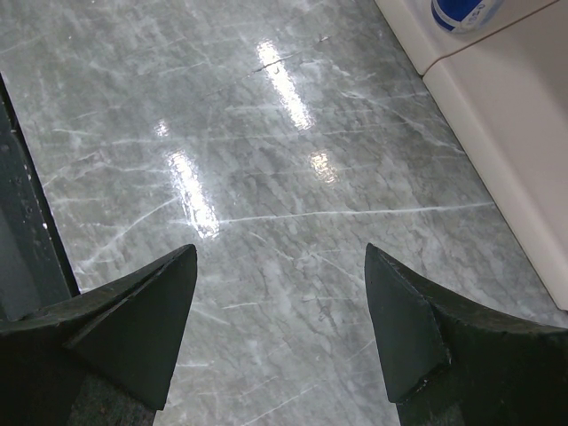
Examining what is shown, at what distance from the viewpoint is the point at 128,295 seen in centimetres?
9.1

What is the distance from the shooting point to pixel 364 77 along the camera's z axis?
0.32 metres

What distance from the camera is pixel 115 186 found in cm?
33.2

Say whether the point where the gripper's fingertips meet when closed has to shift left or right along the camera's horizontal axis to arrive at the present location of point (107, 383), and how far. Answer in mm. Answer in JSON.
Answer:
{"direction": "left", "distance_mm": 37}

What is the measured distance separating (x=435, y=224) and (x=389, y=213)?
4.1cm

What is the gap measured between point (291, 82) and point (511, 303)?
0.28 meters

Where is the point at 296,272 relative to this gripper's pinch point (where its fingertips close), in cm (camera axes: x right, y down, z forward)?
(1.1, 3.5, 16.0)

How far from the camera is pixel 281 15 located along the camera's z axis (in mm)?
338

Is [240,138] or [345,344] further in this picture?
[240,138]

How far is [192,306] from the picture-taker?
0.31 m

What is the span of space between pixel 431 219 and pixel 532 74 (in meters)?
0.15

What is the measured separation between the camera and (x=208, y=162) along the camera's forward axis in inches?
12.88

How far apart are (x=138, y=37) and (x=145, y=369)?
35.1 centimetres

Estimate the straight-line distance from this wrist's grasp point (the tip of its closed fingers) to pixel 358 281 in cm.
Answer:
17.3

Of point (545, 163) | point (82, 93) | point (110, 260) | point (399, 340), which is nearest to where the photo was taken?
point (399, 340)

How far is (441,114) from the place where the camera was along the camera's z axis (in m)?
0.32

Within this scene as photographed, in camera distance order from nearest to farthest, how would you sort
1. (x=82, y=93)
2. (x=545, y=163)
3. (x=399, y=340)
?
(x=399, y=340), (x=545, y=163), (x=82, y=93)

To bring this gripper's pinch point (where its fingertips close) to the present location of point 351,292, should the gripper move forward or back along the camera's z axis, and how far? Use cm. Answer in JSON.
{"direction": "forward", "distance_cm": 15.4}

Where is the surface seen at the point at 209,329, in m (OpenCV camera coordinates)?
(-0.072, 0.106, 0.309)

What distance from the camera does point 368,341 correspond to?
298 millimetres

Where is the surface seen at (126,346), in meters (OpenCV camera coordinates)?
(-0.042, 0.034, 0.088)

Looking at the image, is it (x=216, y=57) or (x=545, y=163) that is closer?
(x=545, y=163)

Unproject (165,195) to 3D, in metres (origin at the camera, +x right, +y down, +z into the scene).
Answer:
(-0.117, -0.015, 0.327)

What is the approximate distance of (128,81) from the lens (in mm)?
343

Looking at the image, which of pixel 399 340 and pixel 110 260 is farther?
pixel 110 260

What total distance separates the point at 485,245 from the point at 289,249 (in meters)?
0.17

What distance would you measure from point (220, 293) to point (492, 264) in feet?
0.78
